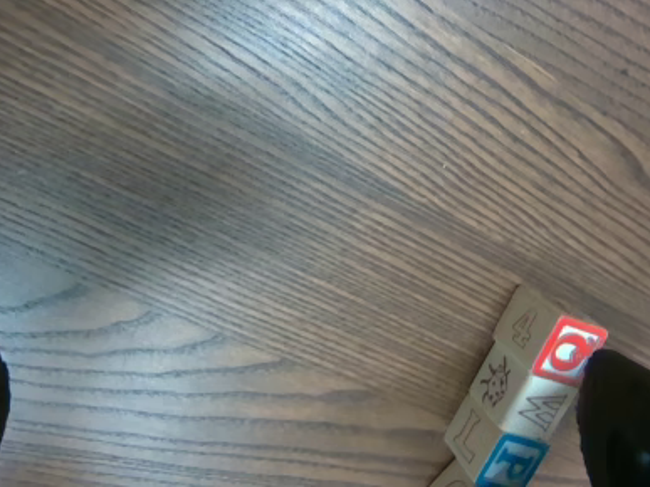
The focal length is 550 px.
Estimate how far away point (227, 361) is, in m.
0.239
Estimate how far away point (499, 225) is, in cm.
24.9
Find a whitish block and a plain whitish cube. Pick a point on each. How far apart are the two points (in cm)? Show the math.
Whitish block: pixel (546, 338), depth: about 23.5 cm
Plain whitish cube: pixel (524, 402), depth: about 24.2 cm
Difference in the image plane: about 3.1 cm
Depth difference = 24.2 - 23.5 = 0.7 cm
Distance = sqrt(difference in the image plane^2 + depth difference^2) = sqrt(3.1^2 + 0.7^2) = 3.2 cm
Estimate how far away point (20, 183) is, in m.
0.199
